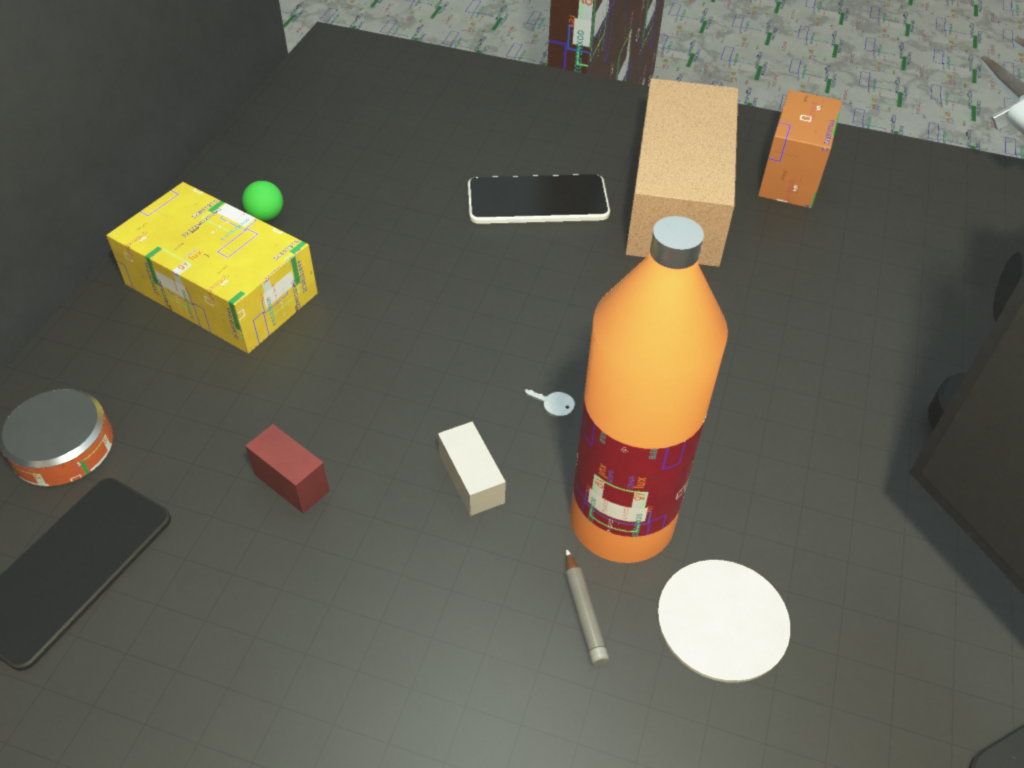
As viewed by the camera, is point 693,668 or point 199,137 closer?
point 693,668

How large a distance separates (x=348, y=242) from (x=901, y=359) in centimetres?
57.4

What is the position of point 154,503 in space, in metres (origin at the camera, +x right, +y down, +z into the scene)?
(-0.297, 0.099, 0.798)

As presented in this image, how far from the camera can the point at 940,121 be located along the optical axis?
98.58 inches

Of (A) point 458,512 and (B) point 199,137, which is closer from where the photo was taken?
(A) point 458,512

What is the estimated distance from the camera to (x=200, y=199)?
37.94 inches

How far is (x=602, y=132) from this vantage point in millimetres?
1164

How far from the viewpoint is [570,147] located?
45.02 inches

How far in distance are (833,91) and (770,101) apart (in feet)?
0.613

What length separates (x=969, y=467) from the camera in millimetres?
674

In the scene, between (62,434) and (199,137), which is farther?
(199,137)

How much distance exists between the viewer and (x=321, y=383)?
89.7 centimetres

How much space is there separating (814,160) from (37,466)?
2.676 ft

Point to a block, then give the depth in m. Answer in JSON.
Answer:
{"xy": [288, 468], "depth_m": 0.783}

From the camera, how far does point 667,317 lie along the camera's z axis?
590 millimetres

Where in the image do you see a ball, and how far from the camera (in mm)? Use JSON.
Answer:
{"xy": [262, 200], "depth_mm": 1014}

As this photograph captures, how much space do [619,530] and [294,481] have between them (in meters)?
0.263

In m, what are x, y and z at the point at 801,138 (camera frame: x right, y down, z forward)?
(0.309, -0.262, 1.026)

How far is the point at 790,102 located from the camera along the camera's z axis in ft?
3.509
